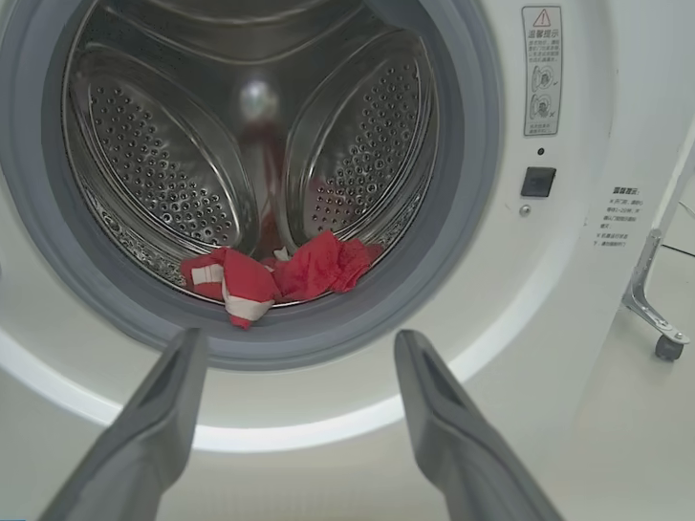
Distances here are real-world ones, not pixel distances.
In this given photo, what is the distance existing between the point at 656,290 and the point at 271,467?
124.7 centimetres

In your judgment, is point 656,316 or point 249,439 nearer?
point 249,439

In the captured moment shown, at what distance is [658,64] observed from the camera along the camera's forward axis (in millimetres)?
295

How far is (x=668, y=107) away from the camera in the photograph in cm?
30.9

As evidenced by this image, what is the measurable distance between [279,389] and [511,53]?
11.63 inches

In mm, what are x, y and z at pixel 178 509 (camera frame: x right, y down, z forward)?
(-150, 223, 403)

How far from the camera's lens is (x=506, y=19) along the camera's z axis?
11.18 inches

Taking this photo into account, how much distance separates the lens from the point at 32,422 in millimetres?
334

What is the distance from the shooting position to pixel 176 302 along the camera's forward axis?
371 mm

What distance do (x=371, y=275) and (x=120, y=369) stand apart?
0.697ft

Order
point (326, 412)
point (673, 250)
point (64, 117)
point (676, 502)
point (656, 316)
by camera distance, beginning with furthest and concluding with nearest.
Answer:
point (673, 250) → point (656, 316) → point (676, 502) → point (326, 412) → point (64, 117)

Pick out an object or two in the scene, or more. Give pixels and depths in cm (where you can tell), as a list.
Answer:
- steel drum (268,198)
- port (293,346): 36.3 cm

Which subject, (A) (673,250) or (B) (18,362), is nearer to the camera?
(B) (18,362)

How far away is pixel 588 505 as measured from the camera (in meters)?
0.63

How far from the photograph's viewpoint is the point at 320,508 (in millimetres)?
432

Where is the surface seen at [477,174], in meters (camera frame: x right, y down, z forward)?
(0.087, -0.057, 0.322)

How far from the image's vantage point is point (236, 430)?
38.9cm

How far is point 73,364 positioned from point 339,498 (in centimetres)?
26.2
